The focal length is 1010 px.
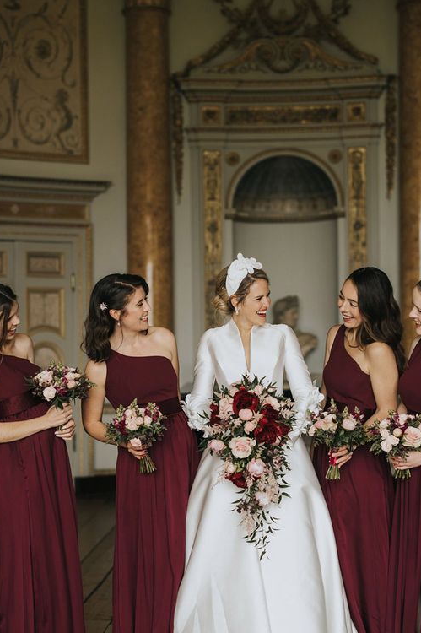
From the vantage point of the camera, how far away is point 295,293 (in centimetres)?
1079

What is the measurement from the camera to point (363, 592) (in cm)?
452

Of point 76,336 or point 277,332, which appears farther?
point 76,336

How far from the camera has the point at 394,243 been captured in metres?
10.1

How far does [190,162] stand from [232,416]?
6596mm

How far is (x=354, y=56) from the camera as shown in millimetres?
10123

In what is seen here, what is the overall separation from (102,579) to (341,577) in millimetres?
2648

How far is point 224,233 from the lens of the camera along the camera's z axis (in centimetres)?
1030

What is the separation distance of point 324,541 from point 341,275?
617cm

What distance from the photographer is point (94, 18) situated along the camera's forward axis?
1018 centimetres

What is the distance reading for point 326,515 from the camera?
4.28 m

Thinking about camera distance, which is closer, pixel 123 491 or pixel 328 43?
pixel 123 491

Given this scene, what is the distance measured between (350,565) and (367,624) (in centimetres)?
27

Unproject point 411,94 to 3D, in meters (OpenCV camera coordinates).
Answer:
(1.97, -2.18, 9.88)

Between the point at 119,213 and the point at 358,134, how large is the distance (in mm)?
2541

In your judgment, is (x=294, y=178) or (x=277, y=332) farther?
(x=294, y=178)

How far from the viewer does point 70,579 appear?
14.4ft

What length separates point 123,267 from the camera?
1021cm

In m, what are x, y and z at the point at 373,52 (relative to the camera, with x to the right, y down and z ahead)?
(1.64, -2.66, 10.16)

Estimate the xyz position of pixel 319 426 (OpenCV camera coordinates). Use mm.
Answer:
(461, 466, 4242)

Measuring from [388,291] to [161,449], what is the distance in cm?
125
